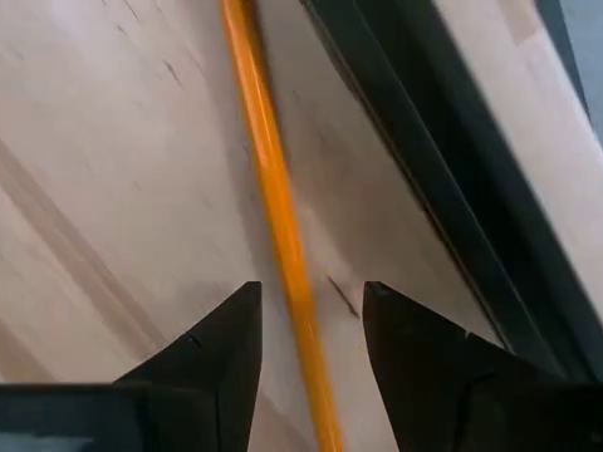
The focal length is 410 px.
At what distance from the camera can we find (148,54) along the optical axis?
0.328 feet

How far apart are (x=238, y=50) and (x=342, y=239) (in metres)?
0.06

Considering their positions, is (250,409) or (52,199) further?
(52,199)

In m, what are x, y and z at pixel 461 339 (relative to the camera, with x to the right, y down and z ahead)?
(0.028, 0.020, 0.073)

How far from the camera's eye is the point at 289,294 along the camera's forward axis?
0.370ft

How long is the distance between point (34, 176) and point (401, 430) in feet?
0.37

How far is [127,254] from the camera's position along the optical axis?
114 millimetres

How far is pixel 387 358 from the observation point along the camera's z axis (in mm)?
89

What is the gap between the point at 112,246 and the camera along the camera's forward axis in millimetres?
114

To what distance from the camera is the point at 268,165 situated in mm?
102

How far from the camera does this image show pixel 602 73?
0.10 metres

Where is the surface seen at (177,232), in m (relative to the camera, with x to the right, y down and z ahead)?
(-0.035, 0.002, 0.112)

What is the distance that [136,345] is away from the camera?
0.12m

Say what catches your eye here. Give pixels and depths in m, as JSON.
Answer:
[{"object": "orange pencil", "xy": [271, 200], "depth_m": 0.104}]

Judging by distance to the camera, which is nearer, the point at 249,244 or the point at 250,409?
the point at 250,409

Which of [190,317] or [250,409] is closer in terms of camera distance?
[250,409]

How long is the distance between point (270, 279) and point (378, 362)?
0.124 feet
